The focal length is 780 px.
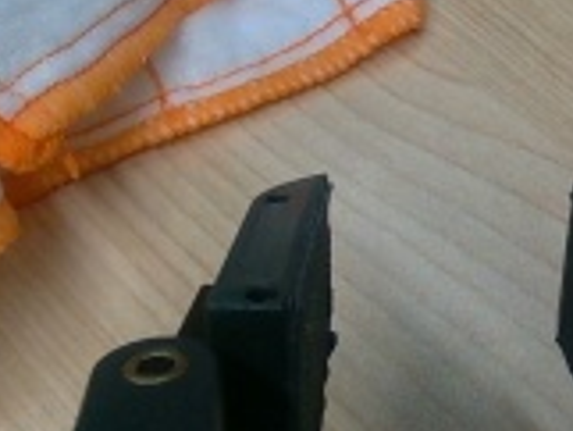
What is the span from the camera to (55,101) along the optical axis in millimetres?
144

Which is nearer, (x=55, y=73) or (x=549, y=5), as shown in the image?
(x=55, y=73)

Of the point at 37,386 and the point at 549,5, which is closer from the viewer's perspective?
the point at 37,386

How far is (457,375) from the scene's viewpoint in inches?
5.05

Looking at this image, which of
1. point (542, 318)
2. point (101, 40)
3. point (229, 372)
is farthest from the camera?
point (101, 40)

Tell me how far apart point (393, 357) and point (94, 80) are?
76 mm

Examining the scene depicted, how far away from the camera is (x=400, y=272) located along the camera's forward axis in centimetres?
14.0

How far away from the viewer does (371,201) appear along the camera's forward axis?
0.150 meters

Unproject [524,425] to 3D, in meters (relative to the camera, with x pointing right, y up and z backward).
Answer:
(0.039, -0.034, -0.122)

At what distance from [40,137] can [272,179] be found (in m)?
0.044

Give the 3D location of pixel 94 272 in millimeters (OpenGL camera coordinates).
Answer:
(-36, -11, -151)

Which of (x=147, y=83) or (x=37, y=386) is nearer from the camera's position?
(x=37, y=386)

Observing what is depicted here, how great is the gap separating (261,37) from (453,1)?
0.046 m

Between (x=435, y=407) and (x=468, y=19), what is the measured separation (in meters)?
0.091

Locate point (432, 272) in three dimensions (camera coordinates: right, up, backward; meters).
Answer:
(0.027, -0.010, -0.139)

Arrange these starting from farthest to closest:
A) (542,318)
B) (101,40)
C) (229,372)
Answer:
(101,40)
(542,318)
(229,372)

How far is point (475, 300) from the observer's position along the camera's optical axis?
0.443 ft

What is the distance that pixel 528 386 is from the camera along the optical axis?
0.410 feet

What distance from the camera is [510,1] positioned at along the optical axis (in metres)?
0.175

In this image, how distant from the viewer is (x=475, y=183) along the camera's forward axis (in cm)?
14.9

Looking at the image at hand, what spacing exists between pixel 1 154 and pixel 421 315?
7.7 cm

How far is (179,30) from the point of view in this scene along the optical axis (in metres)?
0.172

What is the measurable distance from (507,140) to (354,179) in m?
0.032
